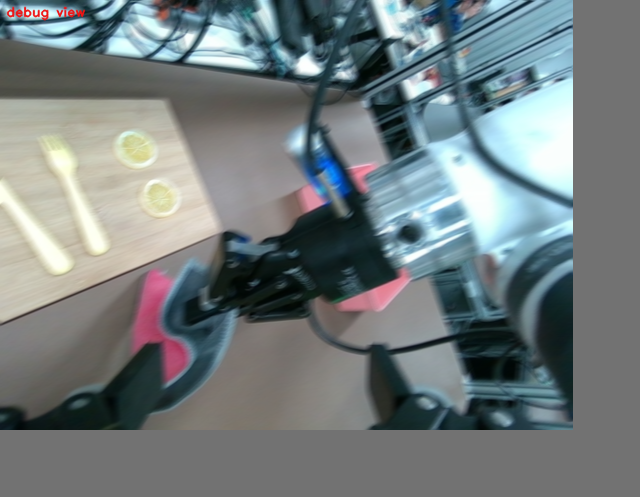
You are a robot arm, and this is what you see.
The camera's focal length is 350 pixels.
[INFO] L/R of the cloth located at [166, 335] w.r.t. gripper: left
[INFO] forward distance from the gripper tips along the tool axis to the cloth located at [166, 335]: 17.5 cm
